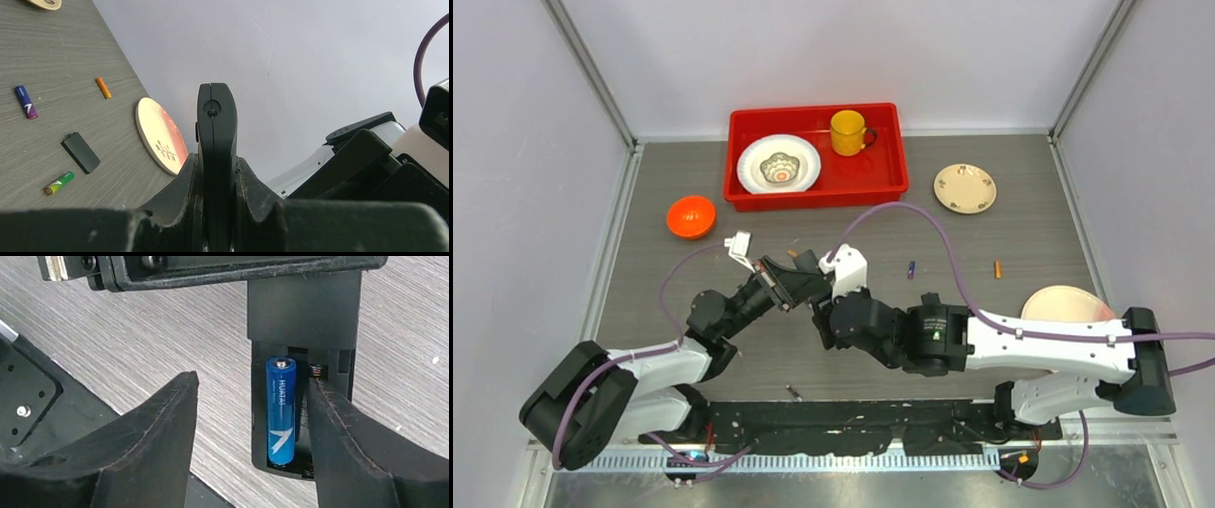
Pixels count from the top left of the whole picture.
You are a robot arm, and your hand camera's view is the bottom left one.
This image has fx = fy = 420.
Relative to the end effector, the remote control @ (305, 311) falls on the right.
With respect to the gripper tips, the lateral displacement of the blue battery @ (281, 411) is 11 millimeters right.
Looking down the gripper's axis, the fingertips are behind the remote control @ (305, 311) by 14 millimeters.
